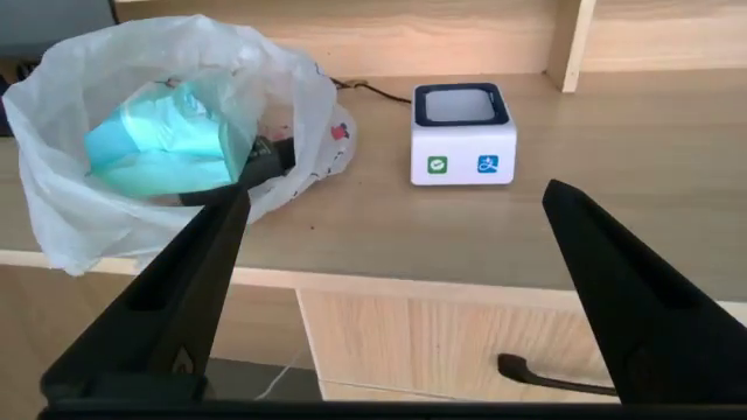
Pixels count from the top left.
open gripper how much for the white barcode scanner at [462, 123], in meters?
about 0.091 meters

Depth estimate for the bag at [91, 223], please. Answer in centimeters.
about 27.5 centimeters

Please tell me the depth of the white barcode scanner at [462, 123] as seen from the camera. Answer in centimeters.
about 35.4 centimeters

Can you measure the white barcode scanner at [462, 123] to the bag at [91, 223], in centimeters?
about 30.9 centimeters

